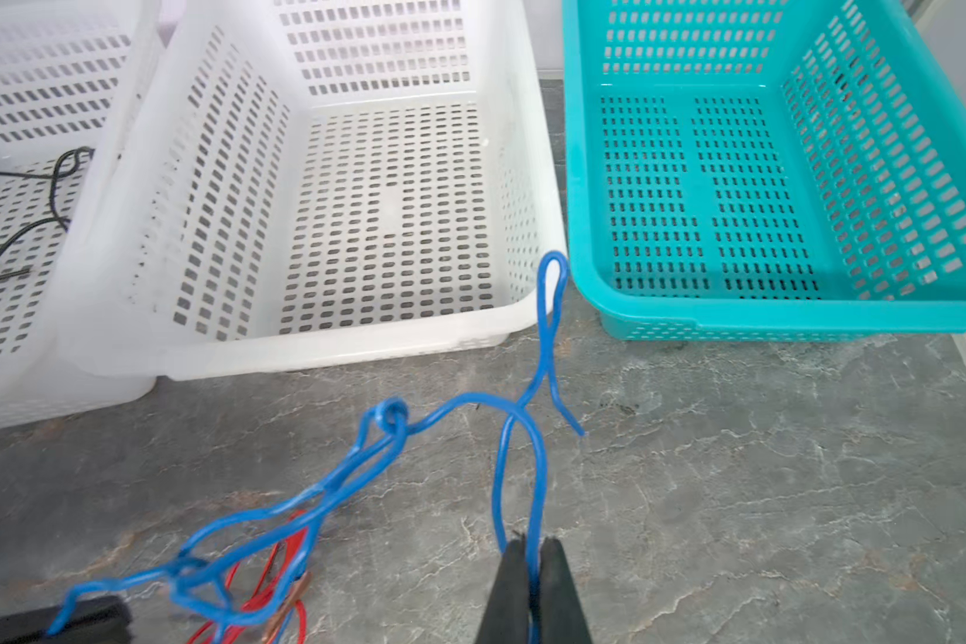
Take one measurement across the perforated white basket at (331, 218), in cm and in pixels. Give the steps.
True span ≈ 26.6 cm
Opposite edges: (110, 189), (557, 189)
Apparent span = 557 - 110 = 447 px
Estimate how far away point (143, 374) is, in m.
0.19
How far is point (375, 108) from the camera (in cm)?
40.7
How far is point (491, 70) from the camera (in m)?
0.38
